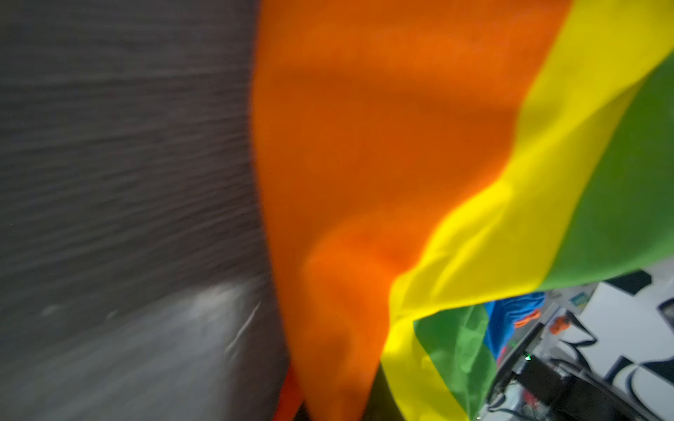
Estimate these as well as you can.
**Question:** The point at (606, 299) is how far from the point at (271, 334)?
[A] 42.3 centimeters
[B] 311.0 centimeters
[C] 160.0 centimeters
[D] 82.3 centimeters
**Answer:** [D]

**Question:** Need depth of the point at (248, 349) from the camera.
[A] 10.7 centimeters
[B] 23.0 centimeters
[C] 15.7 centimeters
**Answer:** [A]

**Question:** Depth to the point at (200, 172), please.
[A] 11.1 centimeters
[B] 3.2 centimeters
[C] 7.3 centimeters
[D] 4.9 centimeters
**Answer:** [C]

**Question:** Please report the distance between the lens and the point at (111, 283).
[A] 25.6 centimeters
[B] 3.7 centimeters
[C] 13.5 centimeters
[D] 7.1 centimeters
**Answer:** [D]

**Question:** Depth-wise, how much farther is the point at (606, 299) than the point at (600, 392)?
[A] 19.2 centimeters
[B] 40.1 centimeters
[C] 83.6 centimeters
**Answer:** [A]

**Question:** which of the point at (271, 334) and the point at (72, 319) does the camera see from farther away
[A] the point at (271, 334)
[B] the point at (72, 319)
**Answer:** [A]

